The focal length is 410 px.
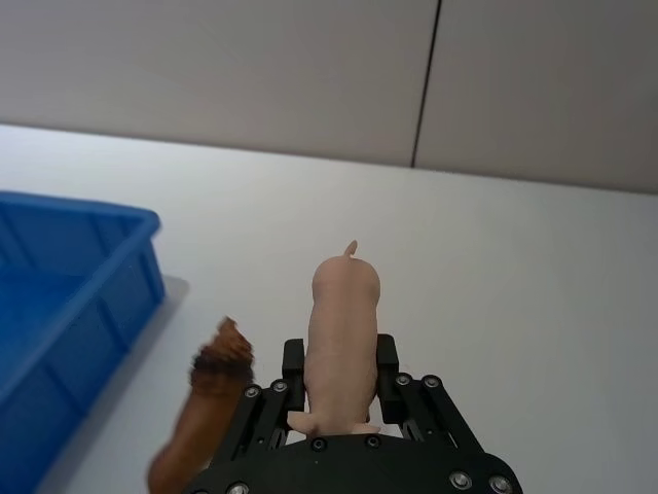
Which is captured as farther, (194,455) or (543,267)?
(543,267)

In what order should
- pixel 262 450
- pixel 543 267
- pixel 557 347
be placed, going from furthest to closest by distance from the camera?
1. pixel 543 267
2. pixel 557 347
3. pixel 262 450

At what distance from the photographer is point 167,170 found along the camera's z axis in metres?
0.476

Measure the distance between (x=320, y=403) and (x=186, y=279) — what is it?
0.228 metres

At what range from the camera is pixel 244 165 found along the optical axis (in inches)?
19.44

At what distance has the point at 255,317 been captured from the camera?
1.008 ft

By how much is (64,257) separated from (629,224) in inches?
21.84

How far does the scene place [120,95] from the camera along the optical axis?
0.530m

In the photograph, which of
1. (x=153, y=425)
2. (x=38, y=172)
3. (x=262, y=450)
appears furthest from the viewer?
(x=38, y=172)

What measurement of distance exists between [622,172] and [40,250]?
0.621 m

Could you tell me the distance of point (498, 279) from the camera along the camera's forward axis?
14.08 inches

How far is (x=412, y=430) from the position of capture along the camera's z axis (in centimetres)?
13.0

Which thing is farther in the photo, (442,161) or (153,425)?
(442,161)

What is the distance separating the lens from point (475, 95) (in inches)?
18.64

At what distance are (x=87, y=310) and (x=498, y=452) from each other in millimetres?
248

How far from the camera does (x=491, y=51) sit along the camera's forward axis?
17.51 inches

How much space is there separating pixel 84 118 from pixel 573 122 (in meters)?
0.634

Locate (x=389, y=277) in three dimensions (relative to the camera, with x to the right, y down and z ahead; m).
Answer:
(0.050, 0.026, 0.350)

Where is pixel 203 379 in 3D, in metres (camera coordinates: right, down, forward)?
(-0.063, 0.065, 0.199)

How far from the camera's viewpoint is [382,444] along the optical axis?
4.31 inches

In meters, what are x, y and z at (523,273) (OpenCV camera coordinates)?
(0.175, 0.024, 0.366)

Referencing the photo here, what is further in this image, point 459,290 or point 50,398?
point 459,290

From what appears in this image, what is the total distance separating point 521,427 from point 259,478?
0.210 metres
